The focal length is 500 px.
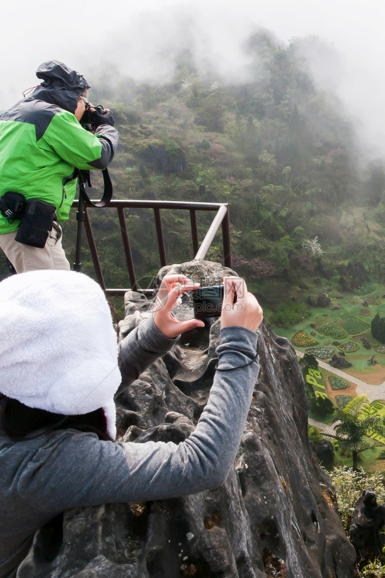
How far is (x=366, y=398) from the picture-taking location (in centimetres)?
2062

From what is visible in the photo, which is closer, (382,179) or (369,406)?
(369,406)

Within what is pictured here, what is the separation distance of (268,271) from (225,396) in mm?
39689

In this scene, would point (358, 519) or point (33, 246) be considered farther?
point (358, 519)

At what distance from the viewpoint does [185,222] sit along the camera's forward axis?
122 ft

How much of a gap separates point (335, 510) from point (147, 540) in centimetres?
255

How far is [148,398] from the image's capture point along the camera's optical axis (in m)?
2.26

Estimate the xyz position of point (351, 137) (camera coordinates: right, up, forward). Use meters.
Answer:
(19.16, 18.24, 60.45)

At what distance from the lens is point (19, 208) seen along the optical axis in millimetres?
3089

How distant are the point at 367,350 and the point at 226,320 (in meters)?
33.9

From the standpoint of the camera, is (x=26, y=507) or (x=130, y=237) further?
(x=130, y=237)

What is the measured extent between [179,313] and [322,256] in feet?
141

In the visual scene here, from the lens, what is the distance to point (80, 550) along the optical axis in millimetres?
1416

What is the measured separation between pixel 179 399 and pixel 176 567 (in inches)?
36.7

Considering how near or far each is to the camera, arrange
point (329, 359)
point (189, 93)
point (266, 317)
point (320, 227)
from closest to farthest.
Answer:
point (329, 359) < point (266, 317) < point (320, 227) < point (189, 93)

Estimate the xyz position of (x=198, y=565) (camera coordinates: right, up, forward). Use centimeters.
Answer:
(2, -92, 165)

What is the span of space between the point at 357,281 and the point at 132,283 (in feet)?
133

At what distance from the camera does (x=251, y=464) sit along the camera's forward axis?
215 cm

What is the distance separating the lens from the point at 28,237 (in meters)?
3.13

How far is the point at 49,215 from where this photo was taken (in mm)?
3135

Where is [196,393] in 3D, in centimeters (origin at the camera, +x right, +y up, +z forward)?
(2, -55, 261)

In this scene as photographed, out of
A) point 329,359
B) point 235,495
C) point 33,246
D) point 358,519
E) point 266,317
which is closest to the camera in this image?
point 235,495

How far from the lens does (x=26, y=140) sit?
3.00m
